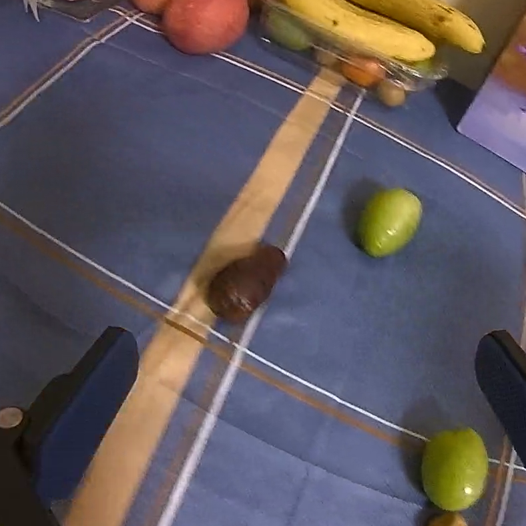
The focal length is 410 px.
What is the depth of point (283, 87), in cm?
34.0
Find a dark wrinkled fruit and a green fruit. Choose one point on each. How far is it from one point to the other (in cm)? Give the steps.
Dark wrinkled fruit: pixel (247, 281), depth ≈ 20.7 cm
Green fruit: pixel (455, 456), depth ≈ 17.8 cm
Gap across the image ≈ 14.3 cm
Depth gap = 20.7 - 17.8 = 2.9 cm
Distance = √(gap across the image² + depth gap²) = √(14.3² + 2.9²) = 14.6 cm
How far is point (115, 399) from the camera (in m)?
0.086
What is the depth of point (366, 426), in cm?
20.5
